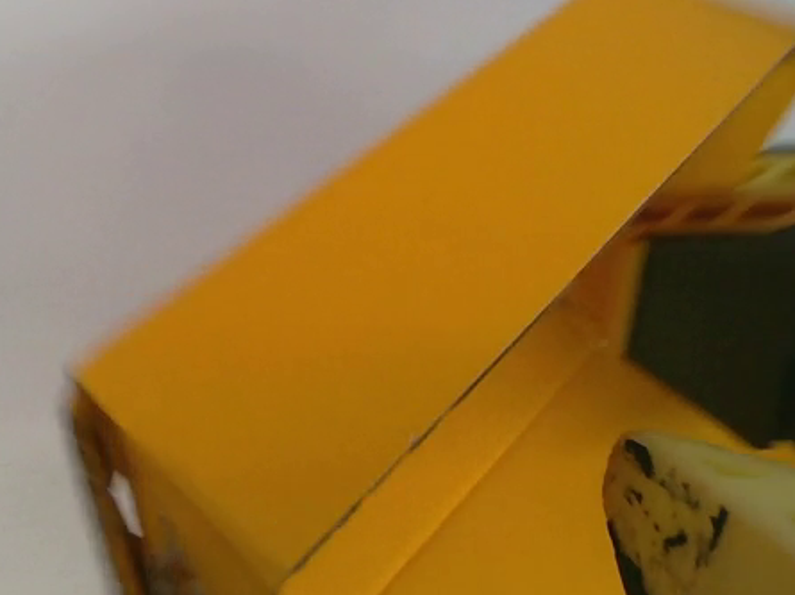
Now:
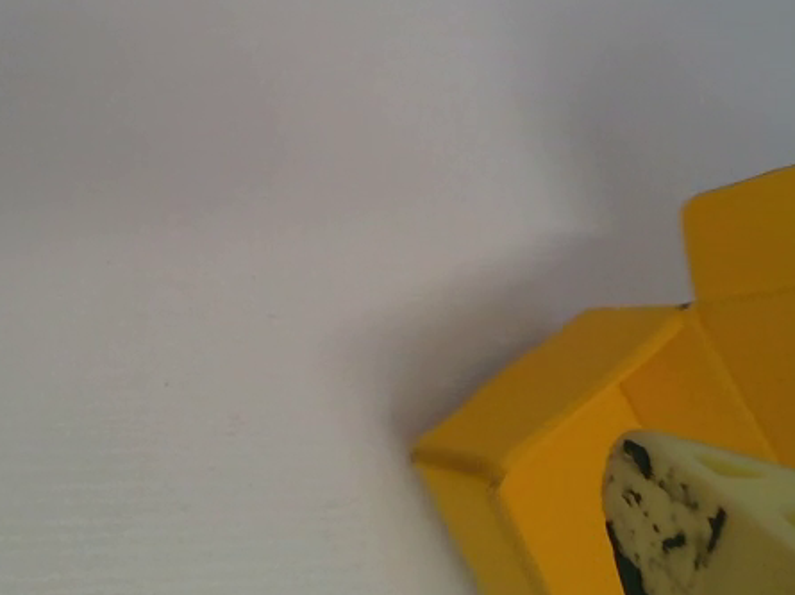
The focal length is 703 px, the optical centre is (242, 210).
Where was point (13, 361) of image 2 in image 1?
out of view
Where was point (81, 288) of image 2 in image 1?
out of view
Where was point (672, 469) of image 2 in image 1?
on the gripper
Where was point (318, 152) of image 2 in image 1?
[35, 323]
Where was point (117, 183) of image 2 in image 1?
out of view
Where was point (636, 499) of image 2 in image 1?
on the gripper
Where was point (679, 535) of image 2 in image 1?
on the gripper
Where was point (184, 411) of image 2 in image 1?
out of view
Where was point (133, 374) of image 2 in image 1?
out of view
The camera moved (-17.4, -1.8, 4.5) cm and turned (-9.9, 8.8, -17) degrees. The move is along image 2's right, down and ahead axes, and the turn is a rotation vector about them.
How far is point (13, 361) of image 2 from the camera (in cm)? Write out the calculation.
In image 1: out of view, so can't triangulate
Estimated depth ≈ 20.6 cm
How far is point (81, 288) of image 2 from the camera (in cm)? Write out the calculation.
In image 1: out of view, so can't triangulate
Estimated depth ≈ 21.8 cm
